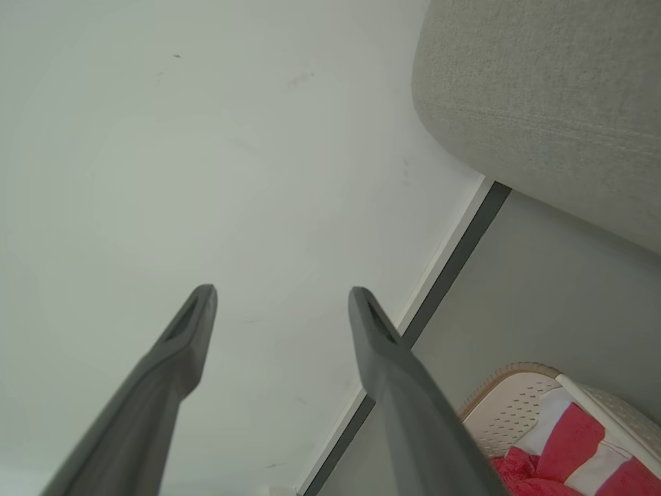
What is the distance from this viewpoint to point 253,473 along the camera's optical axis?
886 mm

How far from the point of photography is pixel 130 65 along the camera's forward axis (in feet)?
1.432

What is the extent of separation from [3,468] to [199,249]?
83.9 centimetres

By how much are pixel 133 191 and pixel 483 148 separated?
484 mm

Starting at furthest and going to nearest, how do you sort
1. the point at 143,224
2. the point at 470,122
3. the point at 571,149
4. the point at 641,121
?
the point at 143,224 → the point at 470,122 → the point at 571,149 → the point at 641,121

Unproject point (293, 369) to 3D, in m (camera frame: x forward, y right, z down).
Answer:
(0.744, -0.085, 0.279)

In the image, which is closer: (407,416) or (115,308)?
(407,416)

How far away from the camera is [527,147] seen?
259 mm

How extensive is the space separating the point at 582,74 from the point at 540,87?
1.17 inches

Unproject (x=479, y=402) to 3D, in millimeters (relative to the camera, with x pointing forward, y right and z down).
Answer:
(427, 187, 195)

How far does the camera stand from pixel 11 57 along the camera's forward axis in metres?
0.392

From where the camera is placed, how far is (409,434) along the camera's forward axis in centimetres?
6.5

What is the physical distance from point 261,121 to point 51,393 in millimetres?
726

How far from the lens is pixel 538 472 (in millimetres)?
392

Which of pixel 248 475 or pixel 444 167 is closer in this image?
pixel 444 167

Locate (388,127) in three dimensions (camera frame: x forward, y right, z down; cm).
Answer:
(56.2, 9.0, -19.2)

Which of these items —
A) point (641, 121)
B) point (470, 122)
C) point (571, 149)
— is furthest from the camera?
point (470, 122)

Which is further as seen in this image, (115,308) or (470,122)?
(115,308)

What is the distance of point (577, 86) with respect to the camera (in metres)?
0.205

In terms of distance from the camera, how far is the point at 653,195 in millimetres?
187

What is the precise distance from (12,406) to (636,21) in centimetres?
106.3

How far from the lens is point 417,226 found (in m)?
0.657

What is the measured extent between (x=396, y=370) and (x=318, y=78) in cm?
51.1
